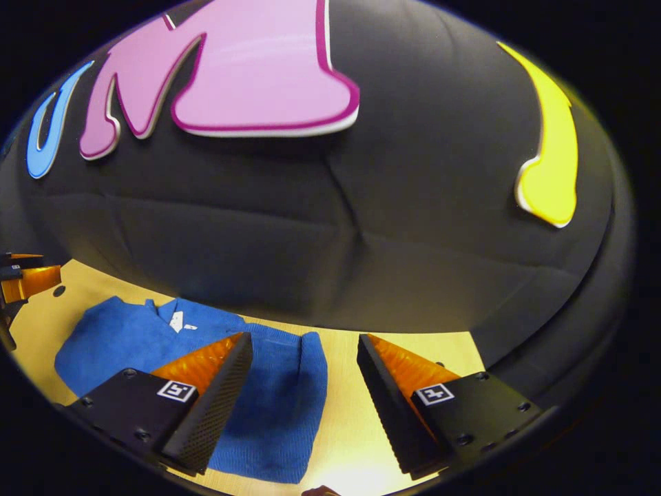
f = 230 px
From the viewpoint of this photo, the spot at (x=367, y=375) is 4.6 in away.
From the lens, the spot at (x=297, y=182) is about 5.9 in away.
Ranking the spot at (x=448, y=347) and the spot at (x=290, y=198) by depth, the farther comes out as the spot at (x=448, y=347).
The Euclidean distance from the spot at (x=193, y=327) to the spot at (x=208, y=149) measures 10.4 in.
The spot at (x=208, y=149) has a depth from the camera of 5.1 in.
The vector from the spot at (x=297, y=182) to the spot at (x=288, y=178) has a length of 0.3 in.
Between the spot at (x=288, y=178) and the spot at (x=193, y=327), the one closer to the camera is the spot at (x=288, y=178).
